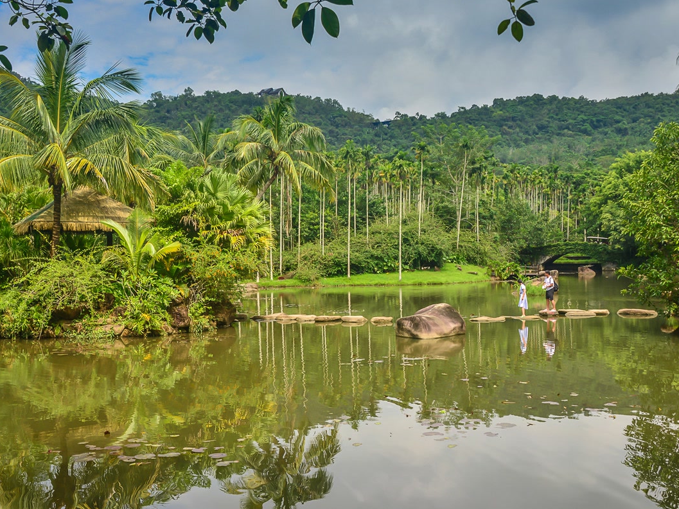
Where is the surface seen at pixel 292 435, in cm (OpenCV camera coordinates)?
(-55, 213, 698)

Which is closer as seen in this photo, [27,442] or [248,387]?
[27,442]

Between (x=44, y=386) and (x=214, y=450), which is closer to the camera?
(x=214, y=450)

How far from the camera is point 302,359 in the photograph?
1220cm

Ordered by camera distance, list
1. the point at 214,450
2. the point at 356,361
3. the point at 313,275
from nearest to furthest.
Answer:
the point at 214,450, the point at 356,361, the point at 313,275

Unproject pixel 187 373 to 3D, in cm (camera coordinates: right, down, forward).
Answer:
(-274, 216, 1076)

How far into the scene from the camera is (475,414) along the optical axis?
7.79 metres

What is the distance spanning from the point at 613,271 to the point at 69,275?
55.8m

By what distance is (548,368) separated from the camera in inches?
424

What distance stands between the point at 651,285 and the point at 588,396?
24.7ft

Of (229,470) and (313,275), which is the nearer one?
(229,470)

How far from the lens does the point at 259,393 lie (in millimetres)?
9171

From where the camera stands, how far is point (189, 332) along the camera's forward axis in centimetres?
1684

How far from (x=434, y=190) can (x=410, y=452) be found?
58.9m

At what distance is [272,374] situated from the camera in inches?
418

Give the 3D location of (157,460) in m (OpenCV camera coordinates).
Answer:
(-1.86, 2.12, 6.12)

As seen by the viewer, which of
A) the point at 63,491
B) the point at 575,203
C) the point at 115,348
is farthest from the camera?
the point at 575,203

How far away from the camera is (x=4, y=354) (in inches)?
515

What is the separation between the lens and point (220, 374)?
10675 mm

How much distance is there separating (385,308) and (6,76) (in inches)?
594

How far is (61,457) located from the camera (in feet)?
20.5

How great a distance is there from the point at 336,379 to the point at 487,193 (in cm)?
5914

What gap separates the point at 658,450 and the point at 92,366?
985 cm
